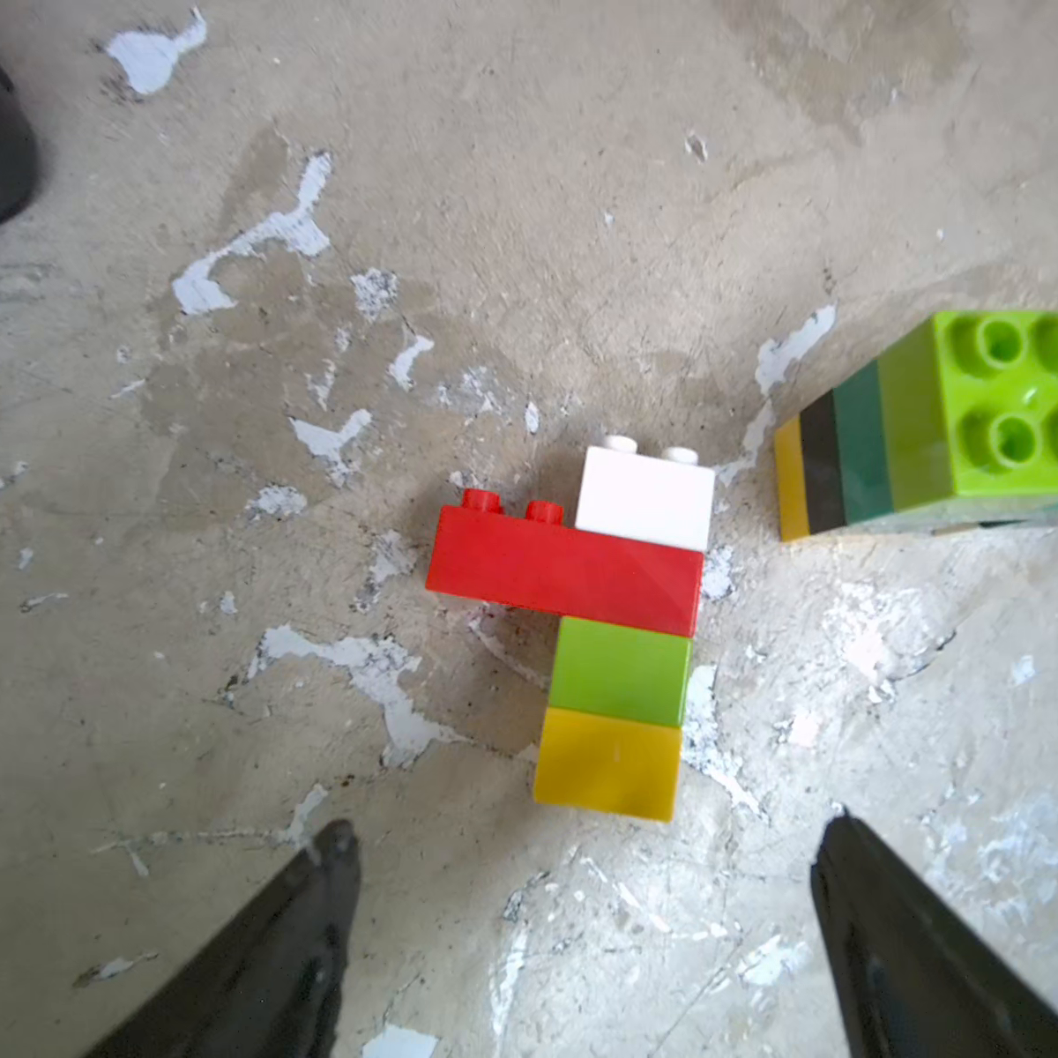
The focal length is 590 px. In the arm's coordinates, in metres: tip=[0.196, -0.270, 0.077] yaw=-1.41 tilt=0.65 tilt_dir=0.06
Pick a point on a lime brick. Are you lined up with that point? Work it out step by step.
Lime brick: at (622, 670)
Where the gripper would land if lowered vertically: (589, 792)
Error right in the image ≈ 0.007 m
Error up in the image ≈ 0.025 m
Image right, in the arm's axes = (cos(yaw), sin(yaw)) = (cos(-1.41), sin(-1.41)) = (0.160, -0.987)
Image up, in the arm's axes = (-sin(yaw), cos(yaw)) = (0.987, 0.160)
Move = error right × image right + error up × image up = 0.007 × (0.160, -0.987) + 0.025 × (0.987, 0.160) = (0.026, -0.003) m
Target = tip + move = (0.196, -0.270) + (0.026, -0.003) = (0.222, -0.273) m
Length of the move = √(0.026² + (-0.003)²) = 0.026 m
Lined up (within 0.02 m)? 0.026 ≥ 0.02, so no
